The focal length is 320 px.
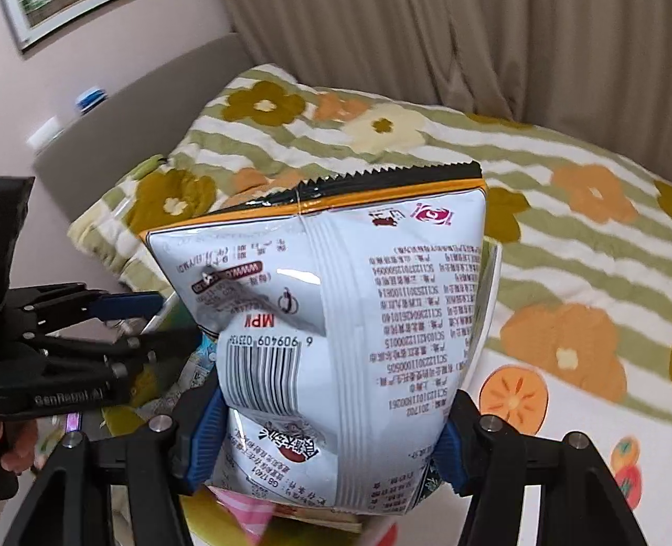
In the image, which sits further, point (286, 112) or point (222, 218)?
point (286, 112)

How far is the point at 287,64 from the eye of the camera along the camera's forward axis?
124.1 centimetres

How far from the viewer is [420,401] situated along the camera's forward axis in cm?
7.3

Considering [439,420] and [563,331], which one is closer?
[439,420]

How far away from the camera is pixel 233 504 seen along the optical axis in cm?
14.6

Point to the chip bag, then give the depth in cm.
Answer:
(347, 318), 7.5 cm

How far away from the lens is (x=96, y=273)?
101.3 cm

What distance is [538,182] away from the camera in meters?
0.70

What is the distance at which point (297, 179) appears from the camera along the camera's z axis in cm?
86.5

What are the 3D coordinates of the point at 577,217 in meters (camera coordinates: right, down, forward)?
(0.589, -0.137, 0.612)

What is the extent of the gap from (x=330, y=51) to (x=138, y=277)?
1.16 m

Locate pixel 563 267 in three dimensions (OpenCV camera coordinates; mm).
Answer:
(469, -14, 543)

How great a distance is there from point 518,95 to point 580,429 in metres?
1.11

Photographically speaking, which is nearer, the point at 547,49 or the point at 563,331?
the point at 563,331

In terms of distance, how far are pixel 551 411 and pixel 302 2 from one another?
1.48 meters

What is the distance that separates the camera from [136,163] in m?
0.94

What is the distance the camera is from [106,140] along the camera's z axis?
840 millimetres

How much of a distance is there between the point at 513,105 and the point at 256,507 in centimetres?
128.6
